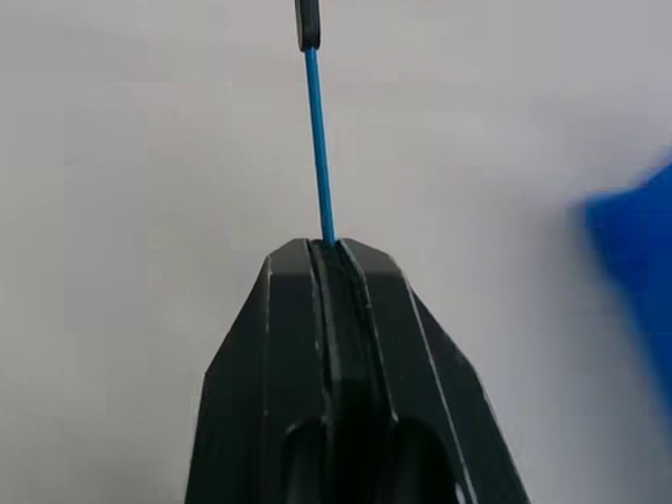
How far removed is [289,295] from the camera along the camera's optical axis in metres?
0.069

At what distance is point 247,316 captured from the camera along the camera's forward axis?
69 millimetres

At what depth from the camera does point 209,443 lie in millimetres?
58

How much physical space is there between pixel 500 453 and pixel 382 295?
0.023 m

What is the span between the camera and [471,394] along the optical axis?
0.204 feet

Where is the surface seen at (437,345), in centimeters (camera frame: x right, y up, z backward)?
(1.3, -1.2, -6.6)

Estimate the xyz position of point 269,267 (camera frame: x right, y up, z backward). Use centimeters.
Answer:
(-1.0, -0.2, -7.5)

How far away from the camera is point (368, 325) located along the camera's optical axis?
66mm

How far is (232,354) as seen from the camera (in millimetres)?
65

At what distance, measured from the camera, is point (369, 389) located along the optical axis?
0.062 metres

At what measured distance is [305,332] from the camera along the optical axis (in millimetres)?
64

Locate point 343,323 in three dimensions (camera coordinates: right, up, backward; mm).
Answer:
(1, -9, -69)

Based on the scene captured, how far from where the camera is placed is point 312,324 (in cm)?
6.5
